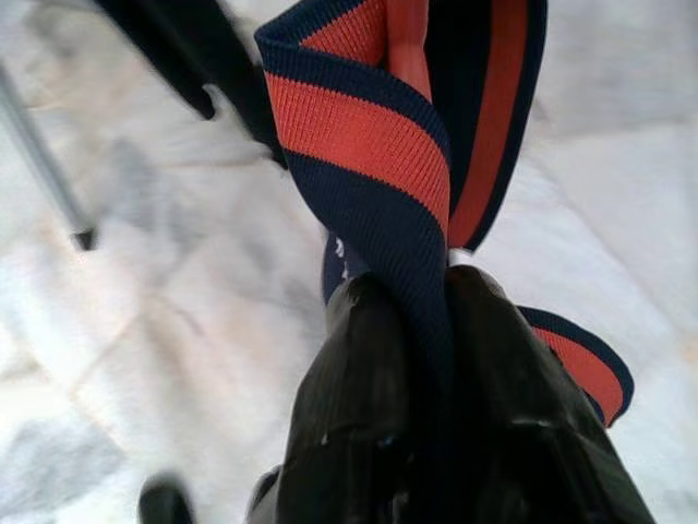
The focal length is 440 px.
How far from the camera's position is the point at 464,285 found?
73 millimetres

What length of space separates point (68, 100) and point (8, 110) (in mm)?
272

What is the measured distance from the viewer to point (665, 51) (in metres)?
0.805

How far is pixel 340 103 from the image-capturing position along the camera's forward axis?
0.243 feet

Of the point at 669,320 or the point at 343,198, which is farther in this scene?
the point at 669,320

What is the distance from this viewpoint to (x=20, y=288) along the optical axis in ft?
2.365

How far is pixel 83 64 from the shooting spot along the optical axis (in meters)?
0.823

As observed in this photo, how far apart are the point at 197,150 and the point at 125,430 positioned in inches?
18.34

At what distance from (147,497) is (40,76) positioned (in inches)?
30.65

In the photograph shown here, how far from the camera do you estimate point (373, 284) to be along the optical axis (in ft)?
0.245

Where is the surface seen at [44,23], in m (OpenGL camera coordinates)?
(-0.591, 0.453, -0.847)

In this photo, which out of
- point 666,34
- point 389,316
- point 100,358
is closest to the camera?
point 389,316

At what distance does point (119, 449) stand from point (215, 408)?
155 millimetres

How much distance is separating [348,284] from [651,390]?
0.678 meters

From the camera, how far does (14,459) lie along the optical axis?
2.148ft

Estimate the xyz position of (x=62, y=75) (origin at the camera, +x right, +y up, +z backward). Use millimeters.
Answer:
(-540, 341, -821)

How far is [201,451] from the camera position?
24.54 inches

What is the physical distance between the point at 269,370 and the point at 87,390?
0.943ft

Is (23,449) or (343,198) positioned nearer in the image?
(343,198)

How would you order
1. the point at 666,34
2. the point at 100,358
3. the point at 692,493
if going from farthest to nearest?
the point at 666,34, the point at 100,358, the point at 692,493

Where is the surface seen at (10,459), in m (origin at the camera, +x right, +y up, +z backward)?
(-0.507, -0.303, -0.655)

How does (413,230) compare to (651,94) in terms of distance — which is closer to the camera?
(413,230)

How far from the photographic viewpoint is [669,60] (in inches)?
31.52
